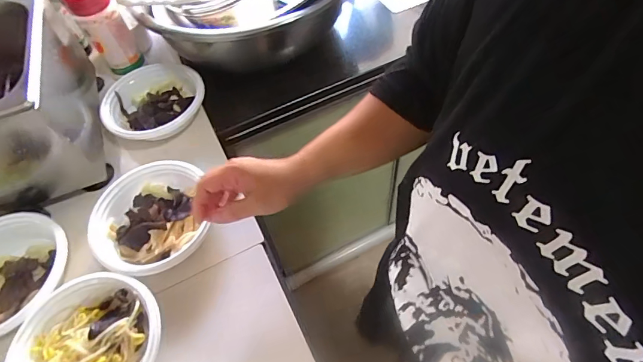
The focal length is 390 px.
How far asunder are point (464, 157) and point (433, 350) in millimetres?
132

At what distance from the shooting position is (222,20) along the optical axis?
25.15 inches

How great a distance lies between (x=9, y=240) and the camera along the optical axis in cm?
51.2

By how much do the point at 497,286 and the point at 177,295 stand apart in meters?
0.390

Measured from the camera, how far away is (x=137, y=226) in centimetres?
48.2

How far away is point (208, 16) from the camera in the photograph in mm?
631

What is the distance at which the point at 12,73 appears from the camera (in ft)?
2.006

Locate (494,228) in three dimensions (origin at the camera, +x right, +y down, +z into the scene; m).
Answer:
(0.093, 0.025, 0.211)

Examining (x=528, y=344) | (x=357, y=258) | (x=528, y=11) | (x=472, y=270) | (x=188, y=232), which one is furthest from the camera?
(x=357, y=258)

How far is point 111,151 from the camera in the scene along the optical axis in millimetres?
602

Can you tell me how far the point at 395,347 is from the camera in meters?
0.921

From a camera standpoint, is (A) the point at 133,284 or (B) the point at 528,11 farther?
(A) the point at 133,284

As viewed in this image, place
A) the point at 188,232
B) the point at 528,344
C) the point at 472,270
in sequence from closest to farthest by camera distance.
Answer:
the point at 528,344
the point at 472,270
the point at 188,232

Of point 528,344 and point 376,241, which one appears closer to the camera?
point 528,344

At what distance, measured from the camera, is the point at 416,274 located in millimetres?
282

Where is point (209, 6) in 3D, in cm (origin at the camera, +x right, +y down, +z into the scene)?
(-18.0, -28.0, 62.8)

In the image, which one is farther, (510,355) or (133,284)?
(133,284)

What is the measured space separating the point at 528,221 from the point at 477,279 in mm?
48

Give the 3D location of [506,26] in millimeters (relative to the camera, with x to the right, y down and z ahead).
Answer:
(144, -120, 304)

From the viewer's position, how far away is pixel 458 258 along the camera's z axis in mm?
234

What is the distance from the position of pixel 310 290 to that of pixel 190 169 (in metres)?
0.801

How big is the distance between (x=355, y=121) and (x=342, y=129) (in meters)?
0.015

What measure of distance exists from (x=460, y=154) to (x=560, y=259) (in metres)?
0.076
